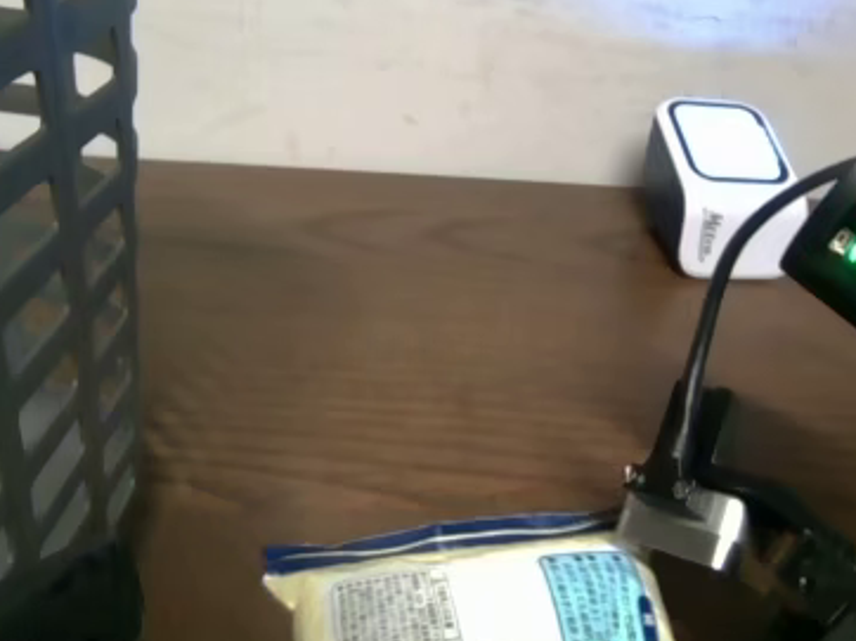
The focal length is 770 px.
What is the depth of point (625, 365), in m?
0.420
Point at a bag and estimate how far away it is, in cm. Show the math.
Position in the image: (495, 639)
Edges: (294, 623), (668, 623)
Span in the image = 668 - 294 = 374 px
Physical span ≈ 11.9 cm
Distance = focal length · physical span / span in the image = 770 · 11.9 / 374 = 24.5 cm
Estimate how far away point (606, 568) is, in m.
0.258
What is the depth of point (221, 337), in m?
0.399
